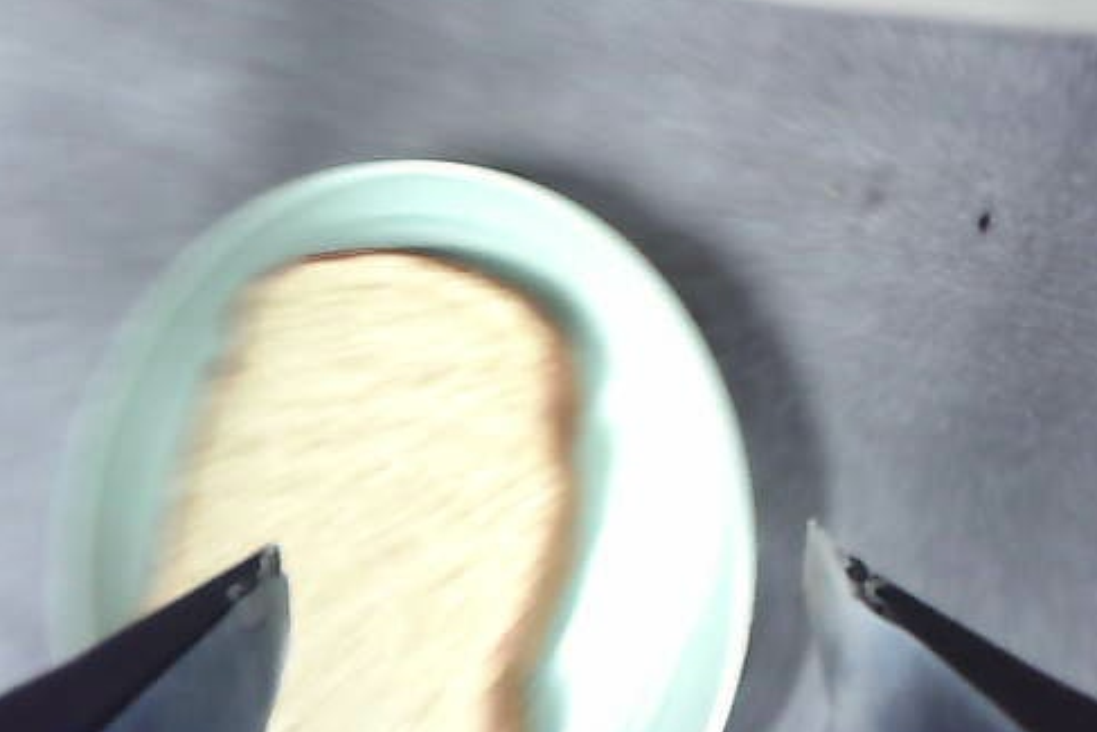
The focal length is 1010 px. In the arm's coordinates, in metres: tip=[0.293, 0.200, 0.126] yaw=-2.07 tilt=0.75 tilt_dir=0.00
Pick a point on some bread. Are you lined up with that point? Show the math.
Bread: pixel (381, 494)
Going straight down, the gripper lands at: (735, 609)
Gap right in the image ≈ -0.090 m
Gap up in the image ≈ 0.029 m
Image right, in the arm's axes = (cos(yaw), sin(yaw)) = (cos(-2.07), sin(-2.07)) = (-0.479, -0.878)
Image up, in the arm's axes = (-sin(yaw), cos(yaw)) = (0.878, -0.479)
Move = gap right × image right + gap up × image up = -0.090 × (-0.479, -0.878) + 0.029 × (0.878, -0.479) = (0.069, 0.065) m
New position = tip + move = (0.293, 0.200) + (0.069, 0.065) = (0.362, 0.265) m
Distance to move = √(0.069² + 0.065²) = 0.095 m
Lined up (within 0.02 m)? 0.095 ≥ 0.02, so no
